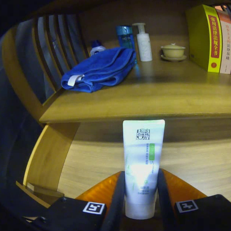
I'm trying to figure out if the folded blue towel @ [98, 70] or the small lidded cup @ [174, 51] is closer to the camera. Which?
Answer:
The folded blue towel.
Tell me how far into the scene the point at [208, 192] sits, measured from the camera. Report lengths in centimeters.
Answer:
Approx. 14.1 cm.
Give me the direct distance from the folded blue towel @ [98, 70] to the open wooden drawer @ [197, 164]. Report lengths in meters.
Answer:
Approx. 0.340 m.
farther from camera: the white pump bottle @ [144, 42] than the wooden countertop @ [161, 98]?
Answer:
Yes.
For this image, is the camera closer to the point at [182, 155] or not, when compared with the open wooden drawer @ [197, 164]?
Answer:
No.
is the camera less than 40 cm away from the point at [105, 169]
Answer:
Yes.
